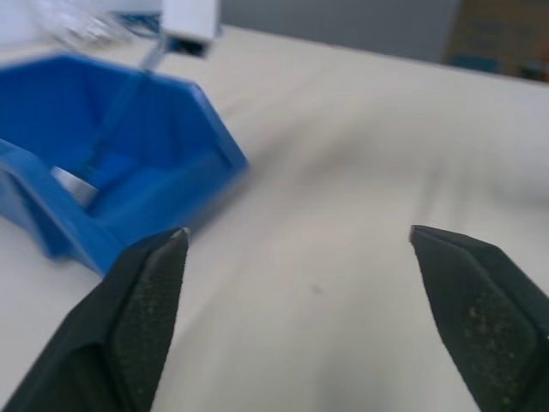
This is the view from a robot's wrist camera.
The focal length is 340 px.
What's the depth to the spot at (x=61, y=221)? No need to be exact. 6 inches
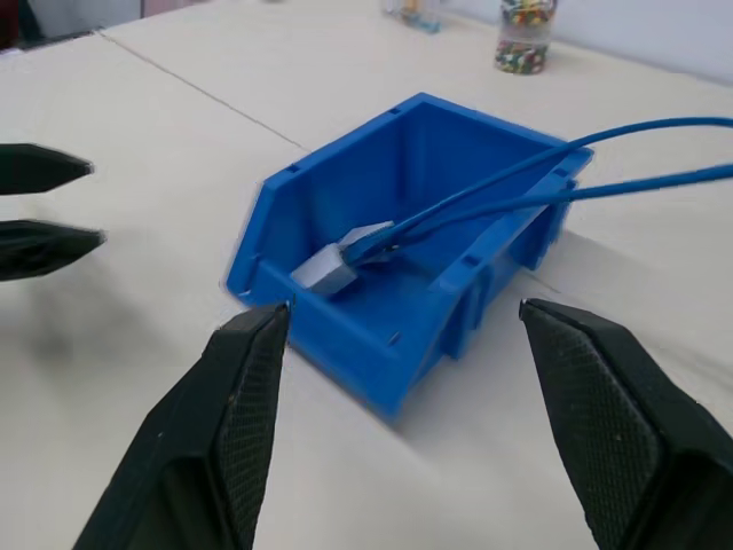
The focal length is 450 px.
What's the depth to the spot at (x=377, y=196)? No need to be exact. 12 inches
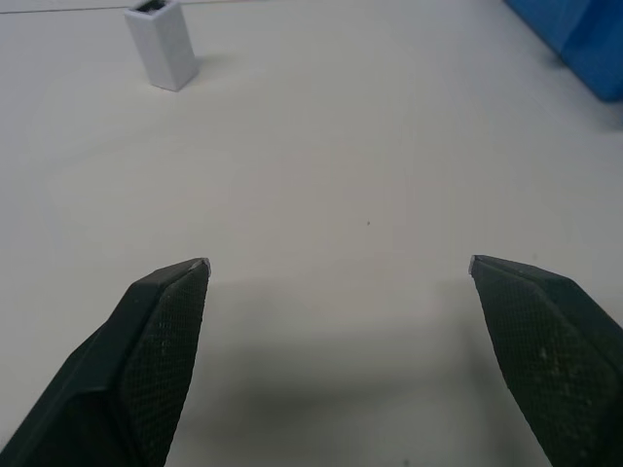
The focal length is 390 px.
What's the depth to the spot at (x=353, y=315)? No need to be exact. 5 inches
